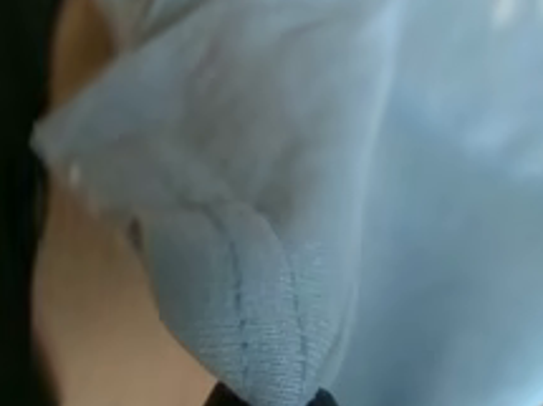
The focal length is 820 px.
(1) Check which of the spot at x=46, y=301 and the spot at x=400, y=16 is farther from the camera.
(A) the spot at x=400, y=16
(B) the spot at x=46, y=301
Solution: B
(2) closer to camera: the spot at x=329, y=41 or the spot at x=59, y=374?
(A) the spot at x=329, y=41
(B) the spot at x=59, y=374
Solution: A
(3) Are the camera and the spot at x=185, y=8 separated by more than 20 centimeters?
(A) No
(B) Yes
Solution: B
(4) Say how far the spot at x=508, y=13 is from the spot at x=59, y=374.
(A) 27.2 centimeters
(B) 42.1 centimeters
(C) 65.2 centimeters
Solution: A
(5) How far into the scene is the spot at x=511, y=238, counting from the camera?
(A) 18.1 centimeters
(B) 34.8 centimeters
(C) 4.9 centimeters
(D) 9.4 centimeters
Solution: B
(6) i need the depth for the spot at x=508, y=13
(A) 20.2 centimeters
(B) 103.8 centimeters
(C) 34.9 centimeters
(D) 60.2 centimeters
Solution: C
